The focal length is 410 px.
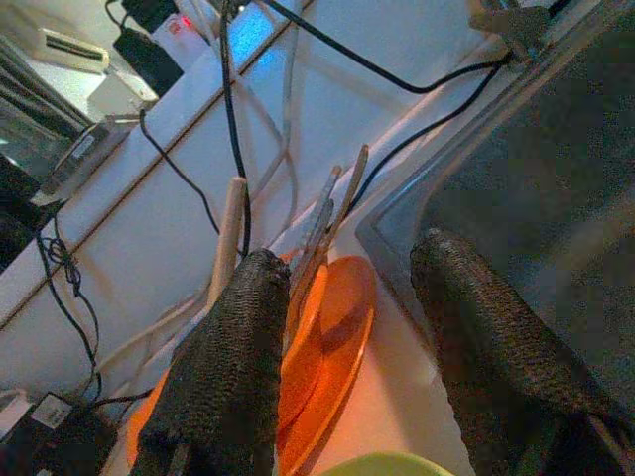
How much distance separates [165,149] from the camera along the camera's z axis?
42.2cm

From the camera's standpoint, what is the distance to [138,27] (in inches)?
17.73

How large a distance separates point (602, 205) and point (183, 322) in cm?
47.8

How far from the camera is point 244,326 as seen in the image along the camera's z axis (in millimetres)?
71

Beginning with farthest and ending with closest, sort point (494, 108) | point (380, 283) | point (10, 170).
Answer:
point (10, 170) → point (494, 108) → point (380, 283)

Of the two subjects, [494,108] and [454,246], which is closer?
[454,246]

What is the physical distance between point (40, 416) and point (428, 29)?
24.10 inches

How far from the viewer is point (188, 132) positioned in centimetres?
42.6

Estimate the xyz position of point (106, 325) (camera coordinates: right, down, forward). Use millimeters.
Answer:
(-267, 104, 496)

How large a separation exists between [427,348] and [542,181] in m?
0.243

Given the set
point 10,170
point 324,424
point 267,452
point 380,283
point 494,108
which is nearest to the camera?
point 267,452

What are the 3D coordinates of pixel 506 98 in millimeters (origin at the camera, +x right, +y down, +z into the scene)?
(176, -136, 377)

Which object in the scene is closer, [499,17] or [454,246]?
[454,246]

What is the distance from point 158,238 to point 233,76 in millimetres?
202

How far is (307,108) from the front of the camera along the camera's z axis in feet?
1.407

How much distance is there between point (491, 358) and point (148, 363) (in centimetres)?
53.1

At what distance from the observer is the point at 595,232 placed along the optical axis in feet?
1.248

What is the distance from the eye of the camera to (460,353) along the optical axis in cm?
7.4

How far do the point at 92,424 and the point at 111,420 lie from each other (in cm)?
2.4

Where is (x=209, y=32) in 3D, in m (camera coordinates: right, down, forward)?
(-0.112, -0.211, 0.398)

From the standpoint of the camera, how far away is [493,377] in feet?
0.210

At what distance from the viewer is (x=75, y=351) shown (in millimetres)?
506

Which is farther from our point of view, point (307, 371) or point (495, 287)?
point (307, 371)
